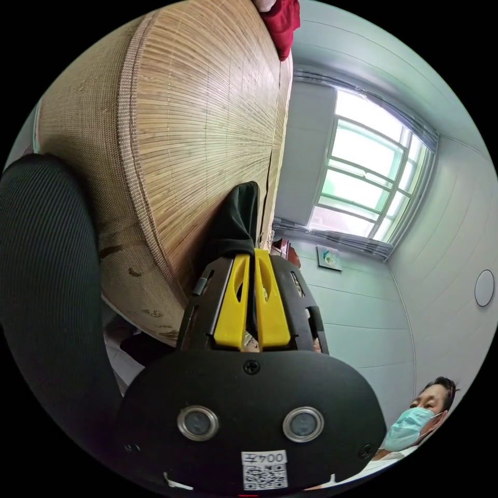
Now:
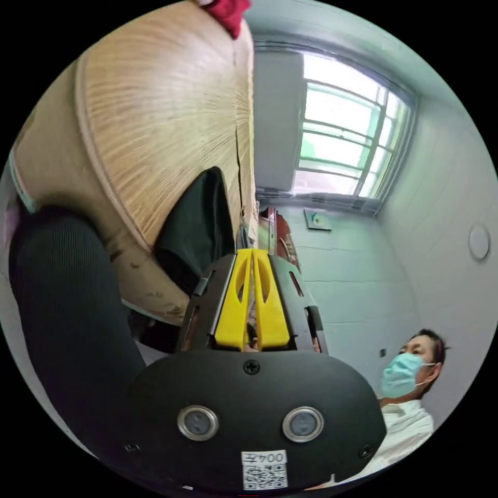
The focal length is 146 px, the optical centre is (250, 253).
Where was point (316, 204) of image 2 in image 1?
[330, 242]
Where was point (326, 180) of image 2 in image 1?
[342, 220]
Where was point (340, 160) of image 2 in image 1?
[359, 201]
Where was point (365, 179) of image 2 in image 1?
[381, 223]
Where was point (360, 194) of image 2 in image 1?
[374, 237]
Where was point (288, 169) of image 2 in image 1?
[307, 204]
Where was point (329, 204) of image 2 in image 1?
[342, 244]
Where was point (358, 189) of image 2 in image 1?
[373, 232]
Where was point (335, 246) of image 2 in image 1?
[343, 287]
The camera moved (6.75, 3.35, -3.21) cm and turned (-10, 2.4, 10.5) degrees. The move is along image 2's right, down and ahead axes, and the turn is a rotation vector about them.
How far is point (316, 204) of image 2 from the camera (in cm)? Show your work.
Match in image 1: (330, 242)
Lens distortion: too large to triangulate
Estimated depth ≈ 365.3 cm
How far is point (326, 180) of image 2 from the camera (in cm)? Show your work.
Match in image 1: (342, 220)
Lens distortion: too large to triangulate
Estimated depth ≈ 325.2 cm
